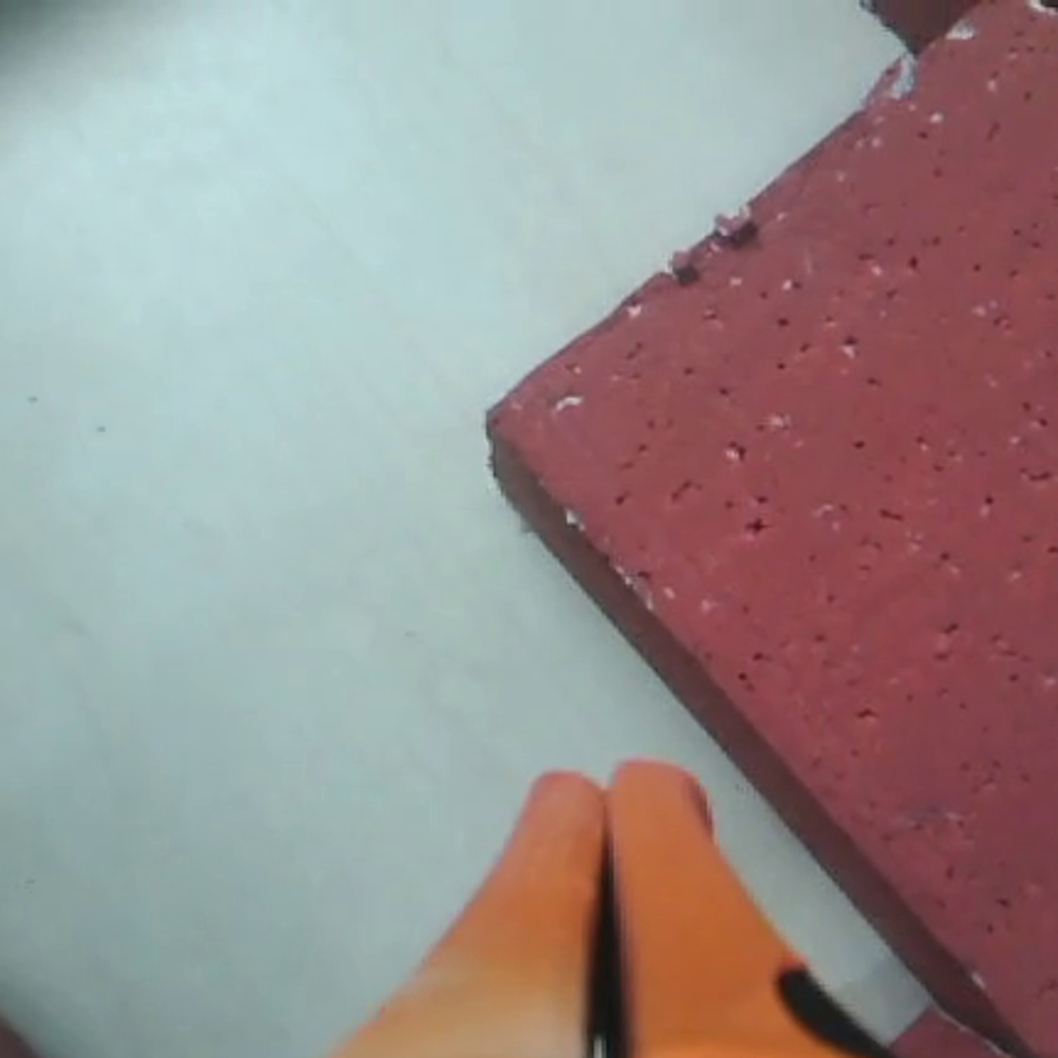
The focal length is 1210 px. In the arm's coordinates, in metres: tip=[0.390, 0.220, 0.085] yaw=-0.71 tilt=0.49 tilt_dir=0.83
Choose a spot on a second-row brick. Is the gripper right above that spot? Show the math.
Second-row brick: pixel (1039, 492)
Where the gripper would land: (593, 788)
Gap right in the picture ≈ 0.065 m
Gap up in the picture ≈ 0.048 m
Picture right, in the arm's axes = (cos(yaw), sin(yaw)) = (cos(-0.71), sin(-0.71)) = (0.758, -0.652)
Picture up, in the arm's axes = (-sin(yaw), cos(yaw)) = (0.652, 0.758)
Move = gap right * picture right + gap up * picture up = 0.065 * (0.758, -0.652) + 0.048 * (0.652, 0.758) = (0.081, -0.006) m
Goal = tip + move = (0.390, 0.220) + (0.081, -0.006) = (0.471, 0.214) m
Length of the move = sqrt(0.081^2 + (-0.006)^2) = 0.081 m
Lined up (within 0.02 m)? 0.081 >= 0.02, so no
